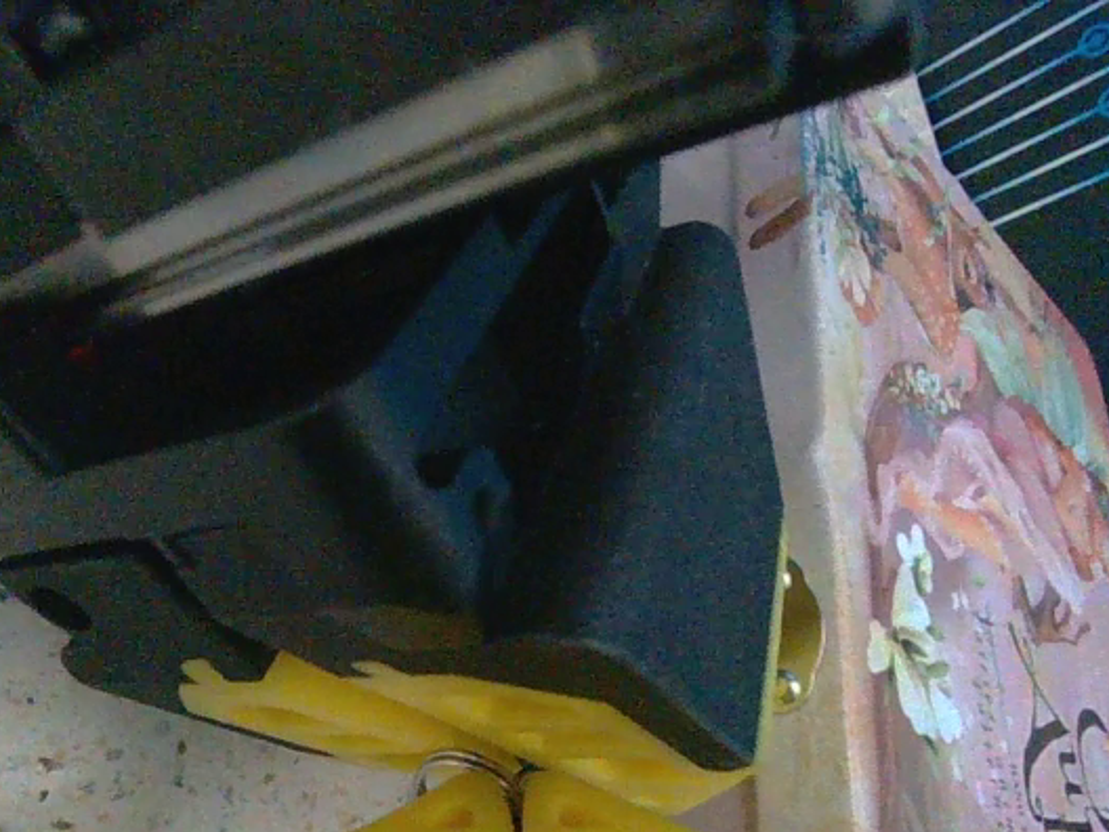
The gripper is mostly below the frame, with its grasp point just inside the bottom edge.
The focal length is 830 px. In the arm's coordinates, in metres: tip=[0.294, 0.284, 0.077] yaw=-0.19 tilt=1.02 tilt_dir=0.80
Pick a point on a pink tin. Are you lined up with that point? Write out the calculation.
Pink tin: pixel (948, 528)
Going straight down, the gripper lands at: (260, 812)
Gap right in the image ≈ 0.088 m
Gap up in the image ≈ 0.047 m
Image right, in the arm's axes = (cos(yaw), sin(yaw)) = (cos(-0.19), sin(-0.19)) = (0.982, -0.189)
Image up, in the arm's axes = (-sin(yaw), cos(yaw)) = (0.189, 0.982)
Move = gap right · image right + gap up · image up = 0.088 · (0.982, -0.189) + 0.047 · (0.189, 0.982) = (0.095, 0.030) m
Goal = tip + move = (0.294, 0.284) + (0.095, 0.030) = (0.389, 0.314) m
Length of the move = √(0.095² + 0.030²) = 0.100 m
Lined up (within 0.02 m)? 0.100 ≥ 0.02, so no
